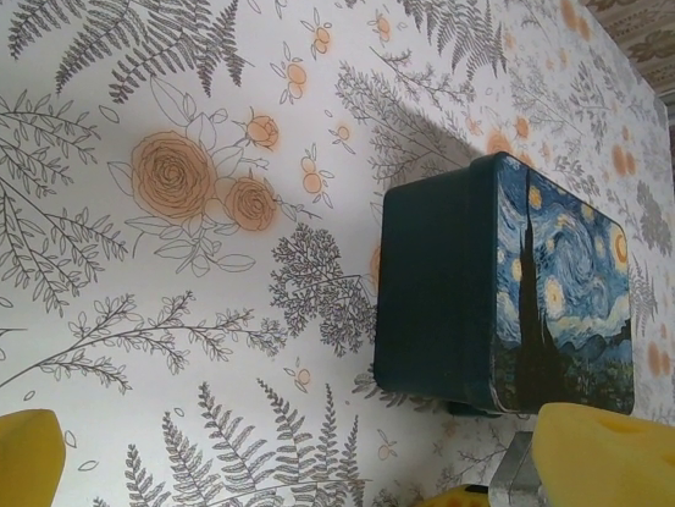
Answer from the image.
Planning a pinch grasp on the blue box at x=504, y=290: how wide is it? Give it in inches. 5.0 in
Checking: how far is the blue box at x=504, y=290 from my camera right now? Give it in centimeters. 22.5 cm
